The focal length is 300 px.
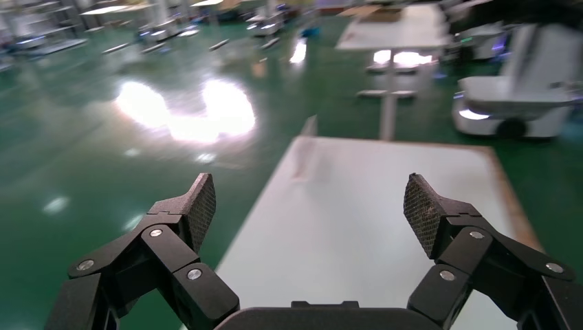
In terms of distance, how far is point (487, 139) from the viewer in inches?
87.68

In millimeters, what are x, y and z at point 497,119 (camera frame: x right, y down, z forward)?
(1454, -350, 2102)

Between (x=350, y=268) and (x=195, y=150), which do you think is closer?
(x=350, y=268)

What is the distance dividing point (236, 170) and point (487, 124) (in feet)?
6.183

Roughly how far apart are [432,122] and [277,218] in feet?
7.668

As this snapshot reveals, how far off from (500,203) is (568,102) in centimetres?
175.7

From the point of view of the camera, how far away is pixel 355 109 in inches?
119.62

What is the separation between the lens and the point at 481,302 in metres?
0.548

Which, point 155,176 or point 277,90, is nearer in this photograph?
point 155,176

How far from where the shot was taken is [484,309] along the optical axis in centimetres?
53.9

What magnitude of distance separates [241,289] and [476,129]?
2.262m

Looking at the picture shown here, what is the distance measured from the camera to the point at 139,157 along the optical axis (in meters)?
2.563

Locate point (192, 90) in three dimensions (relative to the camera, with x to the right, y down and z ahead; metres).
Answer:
(-1.202, -0.947, 3.610)

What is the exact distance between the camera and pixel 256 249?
64.7cm

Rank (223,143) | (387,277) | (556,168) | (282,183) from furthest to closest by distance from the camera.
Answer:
(223,143) > (556,168) > (282,183) > (387,277)

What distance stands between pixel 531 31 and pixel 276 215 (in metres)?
2.000

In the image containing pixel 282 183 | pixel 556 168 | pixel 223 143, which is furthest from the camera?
pixel 223 143

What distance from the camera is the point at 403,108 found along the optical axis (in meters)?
2.836

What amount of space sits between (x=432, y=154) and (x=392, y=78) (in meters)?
1.197

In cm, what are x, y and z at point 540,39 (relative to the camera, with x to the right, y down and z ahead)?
(147.5, -76.7, 176.1)

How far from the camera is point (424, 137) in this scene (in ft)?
7.945

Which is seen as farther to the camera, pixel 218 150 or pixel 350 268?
pixel 218 150

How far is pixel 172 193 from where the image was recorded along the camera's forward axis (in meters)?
2.188
